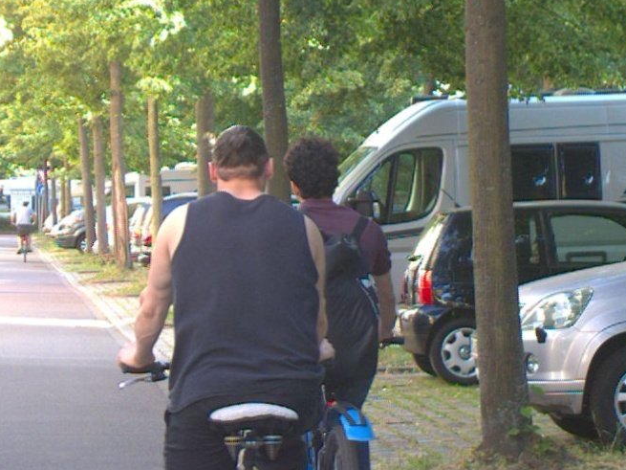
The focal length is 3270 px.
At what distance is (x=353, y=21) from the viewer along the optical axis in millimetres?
28859

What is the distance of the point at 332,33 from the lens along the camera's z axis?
28.8m

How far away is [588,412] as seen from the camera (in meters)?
19.1

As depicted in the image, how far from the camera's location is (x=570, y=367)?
19.2 metres

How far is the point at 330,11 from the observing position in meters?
29.0

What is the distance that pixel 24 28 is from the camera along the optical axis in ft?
214

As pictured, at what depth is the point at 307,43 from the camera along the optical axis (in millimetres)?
29324
